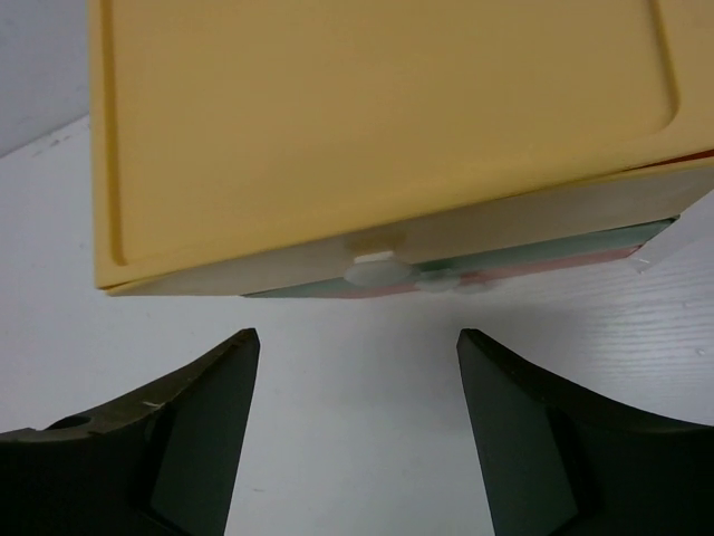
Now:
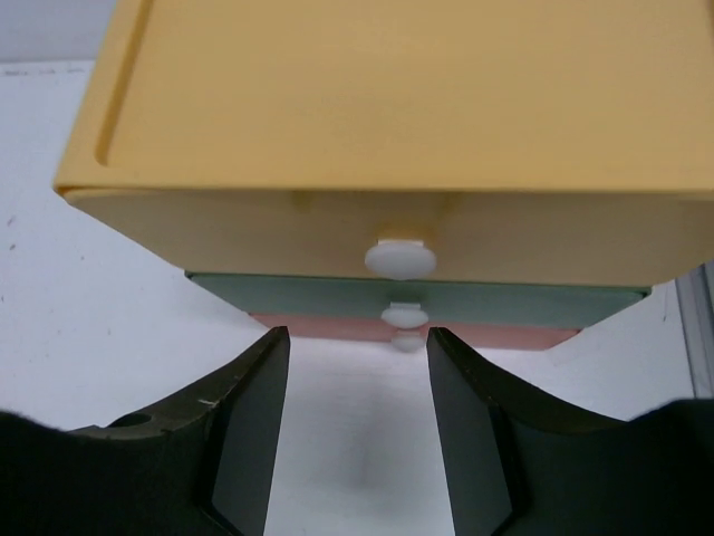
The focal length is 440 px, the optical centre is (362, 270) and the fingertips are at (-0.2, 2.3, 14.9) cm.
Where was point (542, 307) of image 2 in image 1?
[572, 247]
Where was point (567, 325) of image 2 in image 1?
[620, 247]
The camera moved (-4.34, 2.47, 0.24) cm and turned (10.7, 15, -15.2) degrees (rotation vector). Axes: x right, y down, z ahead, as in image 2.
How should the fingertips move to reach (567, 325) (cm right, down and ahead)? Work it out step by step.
Same point in image 1: (620, 247)
Lens distortion: small
With the camera's turn undone = (620, 247) rotated by (-10.7, -15, 15.2) degrees = (474, 376)
Parallax in x = 474 - 567 = -93 px
Pixels from centre = 474 - 362 = 112 px
Depth = (focal length * move right - pixels from centre * move ahead) / parallax = (440 * (-4.34) - 112 * 0.24) / (-93) = (-1909.6 - 26.88) / (-93) = -1936.48 / (-93) = 20.8 cm
Right of the camera = (x - centre x) * depth / focal length = (567 - 362) * 20.8 / 440 = 9.7 cm
Down from the camera = (y - centre y) * depth / focal length = (325 - 270) * 20.8 / 440 = 2.6 cm
From the fingertips = (right, down, depth) - fingertips = (9.7, 2.6, 20.8) - (-0.2, 2.3, 14.9) = (9.9, 0.3, 5.9) cm
Between the fingers? no
